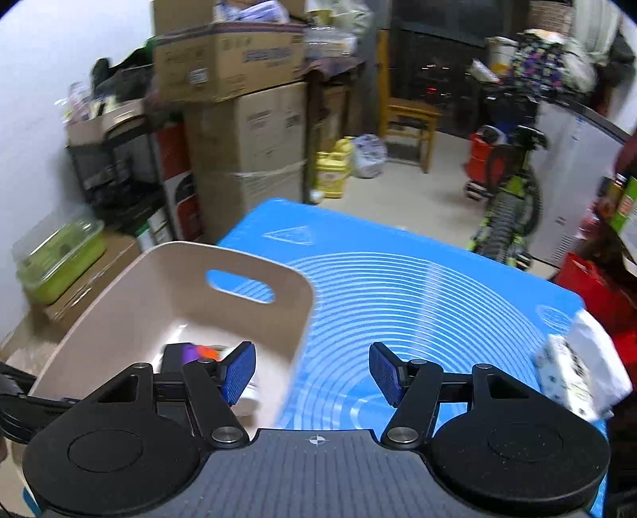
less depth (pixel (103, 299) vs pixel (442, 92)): Pixel (103, 299).
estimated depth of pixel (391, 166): 74.6 inches.
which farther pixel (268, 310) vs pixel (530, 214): Pixel (530, 214).
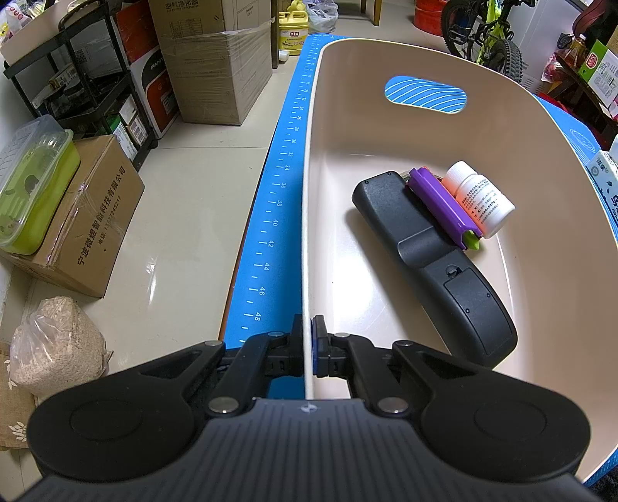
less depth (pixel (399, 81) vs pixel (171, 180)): Pixel (399, 81).
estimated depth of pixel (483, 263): 8.9 inches.
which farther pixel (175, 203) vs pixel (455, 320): Pixel (175, 203).
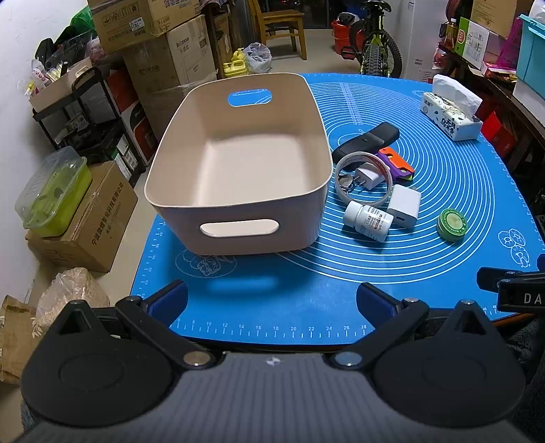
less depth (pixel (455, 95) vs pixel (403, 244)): Pixel (403, 244).
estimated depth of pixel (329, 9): 92.3 inches.
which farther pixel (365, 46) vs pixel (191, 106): Pixel (365, 46).
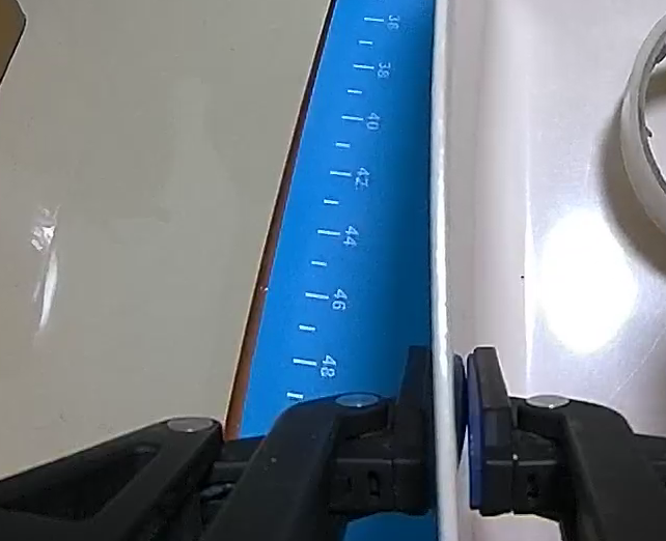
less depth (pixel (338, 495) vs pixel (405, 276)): Pixel (338, 495).
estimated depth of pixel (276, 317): 8.6 inches.
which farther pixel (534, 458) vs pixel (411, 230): Pixel (411, 230).
